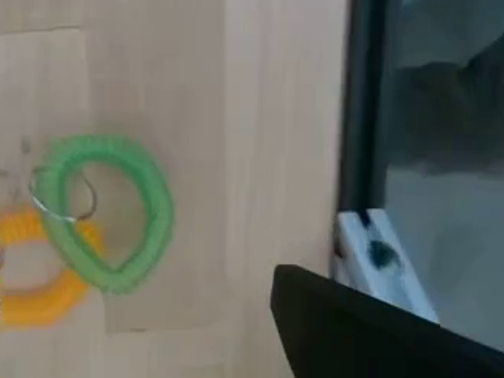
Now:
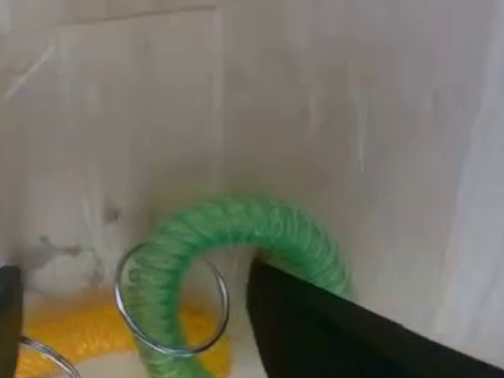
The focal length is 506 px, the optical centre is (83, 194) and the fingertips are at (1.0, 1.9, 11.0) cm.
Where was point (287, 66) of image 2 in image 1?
[123, 60]
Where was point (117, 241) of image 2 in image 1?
[28, 165]
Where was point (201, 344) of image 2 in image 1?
[78, 216]
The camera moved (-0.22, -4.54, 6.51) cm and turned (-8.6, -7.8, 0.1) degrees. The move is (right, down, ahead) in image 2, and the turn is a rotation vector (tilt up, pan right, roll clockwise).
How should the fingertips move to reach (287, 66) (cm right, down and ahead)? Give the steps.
Match in image 1: (123, 60)
Lens distortion: small
Corrected for the turn = (123, 60) rotated by (8.6, 7.8, -0.1) degrees = (197, -29)
Shift in y = -29 - 66 = -95 px
Pixels from centre = -29 - 194 = -223 px
Depth = (focal length * move down - pixels from centre * move ahead) / shift = (506 * (-4.54) - (-223) * 6.51) / (-95) = (-2297.24 - (-1451.73)) / (-95) = -845.51 / (-95) = 8.9 cm
Right of the camera = (x - centre x) * depth / focal length = (287 - 83) * 8.9 / 506 = 3.6 cm
Down from the camera = (y - centre y) * depth / focal length = (66 - 194) * 8.9 / 506 = -2.3 cm
From the fingertips = (right, down, depth) - fingertips = (3.6, -2.3, 8.9) - (1.0, 1.9, 11.0) = (2.6, -4.2, -2.1) cm
Between the fingers? no
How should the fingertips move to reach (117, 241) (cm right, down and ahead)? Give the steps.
Match in image 1: (28, 165)
Lens distortion: small
Corrected for the turn = (28, 165) rotated by (8.6, 7.8, -0.1) degrees = (97, 88)
Shift in y = 88 - 241 = -153 px
Pixels from centre = 88 - 194 = -106 px
Depth = (focal length * move down - pixels from centre * move ahead) / shift = (506 * (-4.54) - (-106) * 6.51) / (-153) = (-2297.24 - (-690.06)) / (-153) = -1607.18 / (-153) = 10.5 cm
Right of the camera = (x - centre x) * depth / focal length = (117 - 83) * 10.5 / 506 = 0.7 cm
Down from the camera = (y - centre y) * depth / focal length = (241 - 194) * 10.5 / 506 = 1.0 cm
From the fingertips = (right, down, depth) - fingertips = (0.7, 1.0, 10.5) - (1.0, 1.9, 11.0) = (-0.3, -0.9, -0.5) cm
Between the fingers? maybe
